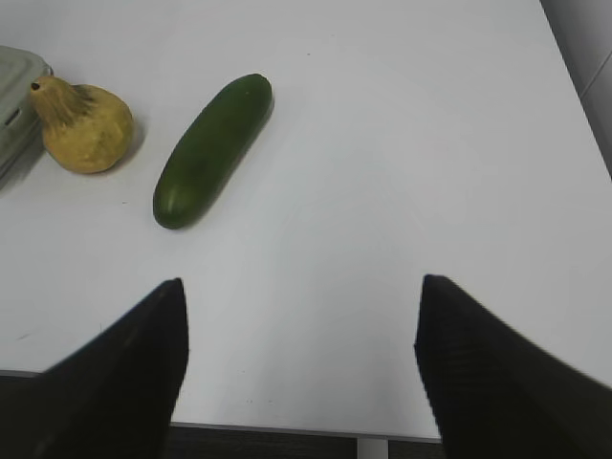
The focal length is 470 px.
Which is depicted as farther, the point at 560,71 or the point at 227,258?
the point at 560,71

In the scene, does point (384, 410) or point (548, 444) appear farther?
point (384, 410)

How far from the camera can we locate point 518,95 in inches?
19.34

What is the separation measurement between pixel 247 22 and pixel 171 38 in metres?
0.09

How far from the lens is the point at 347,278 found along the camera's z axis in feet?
1.21

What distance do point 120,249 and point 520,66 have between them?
450mm

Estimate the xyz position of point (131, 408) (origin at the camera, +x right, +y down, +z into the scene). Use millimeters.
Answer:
(-31, 35, 84)

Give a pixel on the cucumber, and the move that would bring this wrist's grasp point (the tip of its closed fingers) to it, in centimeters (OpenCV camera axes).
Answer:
[211, 149], offset (-7.9, -7.8, 27.1)

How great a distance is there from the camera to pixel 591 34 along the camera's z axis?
1.744 feet

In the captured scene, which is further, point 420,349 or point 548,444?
point 420,349

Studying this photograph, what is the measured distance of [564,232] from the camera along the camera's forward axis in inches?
15.64

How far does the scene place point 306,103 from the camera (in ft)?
1.57

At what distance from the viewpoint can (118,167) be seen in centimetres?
42.4

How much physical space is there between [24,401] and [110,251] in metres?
0.33

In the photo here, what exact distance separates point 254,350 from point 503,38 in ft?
1.48

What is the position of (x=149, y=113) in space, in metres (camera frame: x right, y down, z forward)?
(-0.156, -0.097, 0.463)

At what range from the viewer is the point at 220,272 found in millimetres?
370

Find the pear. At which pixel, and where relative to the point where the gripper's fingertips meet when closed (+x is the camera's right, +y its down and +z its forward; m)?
(86, 128), offset (-0.176, -0.092, 0.257)

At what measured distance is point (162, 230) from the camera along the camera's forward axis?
390mm
